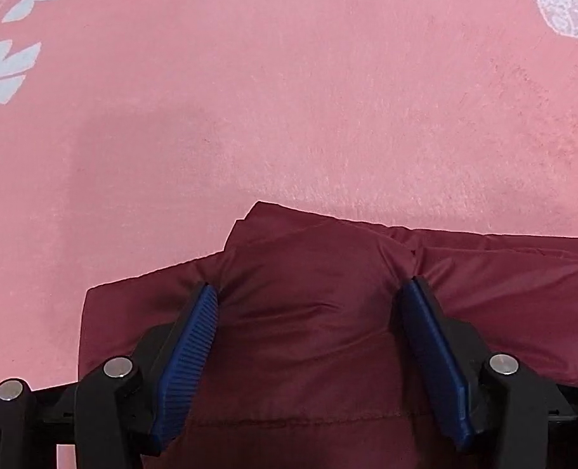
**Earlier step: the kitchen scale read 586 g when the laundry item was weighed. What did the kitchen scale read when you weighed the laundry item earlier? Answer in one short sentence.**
The scale read 586 g.

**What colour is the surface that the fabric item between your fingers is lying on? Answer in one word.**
Pink

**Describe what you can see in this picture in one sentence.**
Two dark gripper fingers with blue pads are over a shiny maroon fabric item lying on a pink surface with white printed patterns.

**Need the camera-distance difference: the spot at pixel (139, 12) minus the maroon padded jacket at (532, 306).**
17.5 cm

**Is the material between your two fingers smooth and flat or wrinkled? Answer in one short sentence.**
It is wrinkled.

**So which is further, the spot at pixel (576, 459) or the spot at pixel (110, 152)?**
The spot at pixel (110, 152)

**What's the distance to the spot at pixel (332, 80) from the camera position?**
23.5 cm

